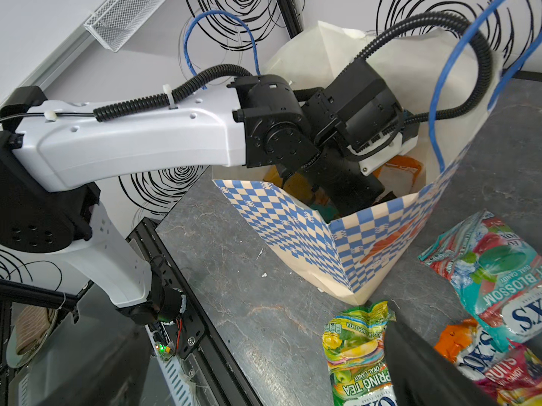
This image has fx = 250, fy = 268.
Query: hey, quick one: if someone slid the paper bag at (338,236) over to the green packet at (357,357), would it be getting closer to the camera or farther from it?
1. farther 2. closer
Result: 1
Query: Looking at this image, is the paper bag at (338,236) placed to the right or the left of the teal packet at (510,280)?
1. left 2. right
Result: 1
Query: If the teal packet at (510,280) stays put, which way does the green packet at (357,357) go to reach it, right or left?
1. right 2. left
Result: 1
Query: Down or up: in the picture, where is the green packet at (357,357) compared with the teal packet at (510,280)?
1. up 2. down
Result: 2
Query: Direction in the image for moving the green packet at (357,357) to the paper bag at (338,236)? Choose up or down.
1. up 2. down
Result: 1
